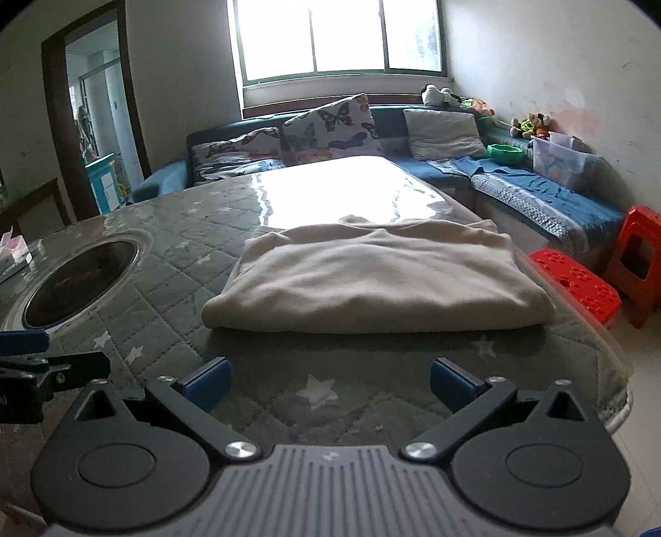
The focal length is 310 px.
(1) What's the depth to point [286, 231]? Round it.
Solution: 32 centimeters
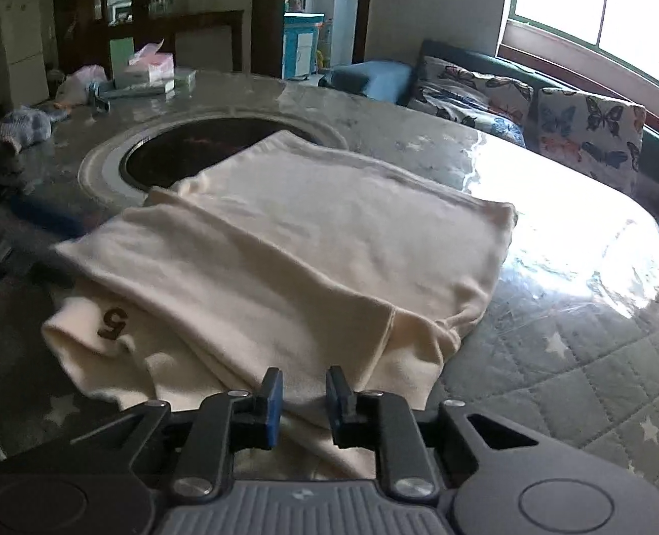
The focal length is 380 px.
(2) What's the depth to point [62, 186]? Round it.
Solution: 33 centimeters
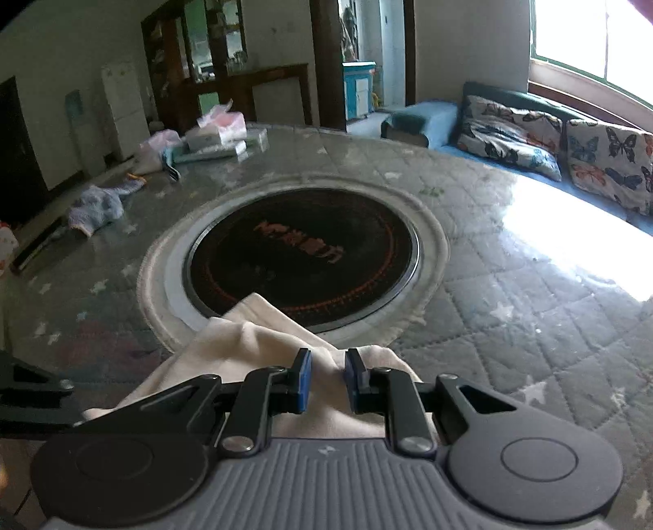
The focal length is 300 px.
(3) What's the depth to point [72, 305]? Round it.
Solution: 25 centimeters
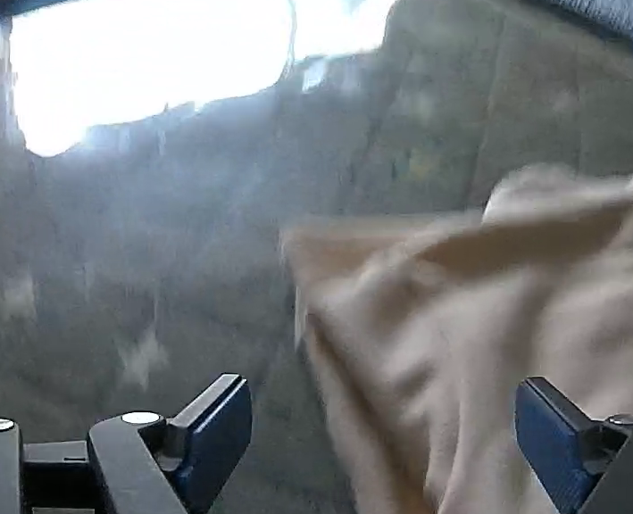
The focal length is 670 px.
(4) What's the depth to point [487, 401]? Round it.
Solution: 19 centimeters
